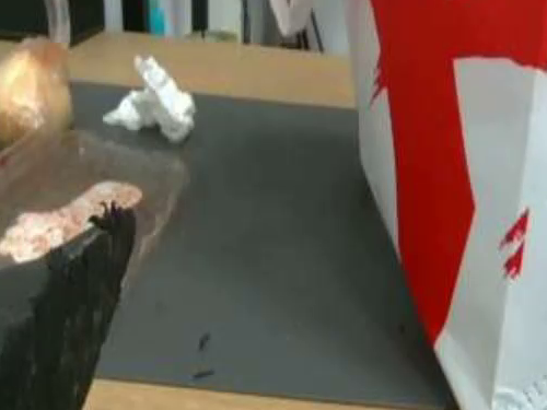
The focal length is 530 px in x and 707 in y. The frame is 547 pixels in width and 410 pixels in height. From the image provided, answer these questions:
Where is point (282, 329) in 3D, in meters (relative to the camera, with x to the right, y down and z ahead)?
(0.006, 0.055, 0.313)

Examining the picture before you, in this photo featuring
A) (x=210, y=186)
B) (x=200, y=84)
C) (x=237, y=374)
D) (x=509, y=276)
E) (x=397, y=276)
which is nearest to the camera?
(x=509, y=276)

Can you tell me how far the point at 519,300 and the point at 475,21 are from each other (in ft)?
0.305

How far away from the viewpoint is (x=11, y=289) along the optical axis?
0.094m

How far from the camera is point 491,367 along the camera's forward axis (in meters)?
0.240

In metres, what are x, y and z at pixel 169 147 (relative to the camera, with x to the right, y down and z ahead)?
(-0.097, -0.041, 0.510)

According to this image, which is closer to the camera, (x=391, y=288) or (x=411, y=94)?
(x=411, y=94)

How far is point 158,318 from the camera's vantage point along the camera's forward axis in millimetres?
314

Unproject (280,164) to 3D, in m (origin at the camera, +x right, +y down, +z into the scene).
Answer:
(0.007, -0.028, 0.492)

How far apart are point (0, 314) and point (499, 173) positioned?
193mm

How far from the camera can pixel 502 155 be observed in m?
0.218

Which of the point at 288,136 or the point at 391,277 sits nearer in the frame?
the point at 391,277

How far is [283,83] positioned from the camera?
2.298 feet

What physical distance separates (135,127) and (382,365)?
0.334 m

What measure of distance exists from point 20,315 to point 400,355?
24.3 centimetres

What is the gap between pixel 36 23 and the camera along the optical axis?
810 millimetres

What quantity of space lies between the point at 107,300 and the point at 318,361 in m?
0.195

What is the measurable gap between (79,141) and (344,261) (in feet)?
0.806

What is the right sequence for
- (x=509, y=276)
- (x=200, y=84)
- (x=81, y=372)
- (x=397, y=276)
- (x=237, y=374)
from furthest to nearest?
1. (x=200, y=84)
2. (x=397, y=276)
3. (x=237, y=374)
4. (x=509, y=276)
5. (x=81, y=372)

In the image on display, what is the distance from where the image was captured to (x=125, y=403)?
0.874 ft

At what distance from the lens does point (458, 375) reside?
256mm

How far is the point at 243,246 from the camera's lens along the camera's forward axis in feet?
1.247
